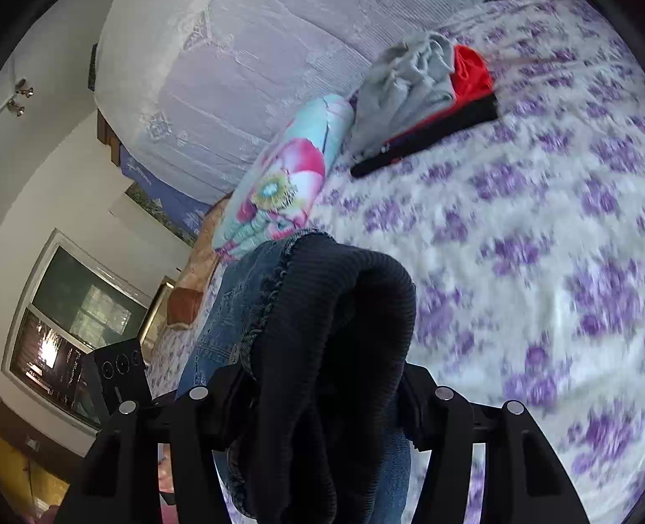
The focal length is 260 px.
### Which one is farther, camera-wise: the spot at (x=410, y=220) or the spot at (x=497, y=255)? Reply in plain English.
The spot at (x=410, y=220), I'd say.

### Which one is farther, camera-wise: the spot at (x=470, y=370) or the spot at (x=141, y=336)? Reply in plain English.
The spot at (x=141, y=336), I'd say.

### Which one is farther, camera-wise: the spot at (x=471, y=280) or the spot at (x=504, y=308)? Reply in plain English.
The spot at (x=471, y=280), I'd say.

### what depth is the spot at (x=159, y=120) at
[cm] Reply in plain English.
75.6 centimetres.

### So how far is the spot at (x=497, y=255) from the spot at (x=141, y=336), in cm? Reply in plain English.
~182.9 centimetres

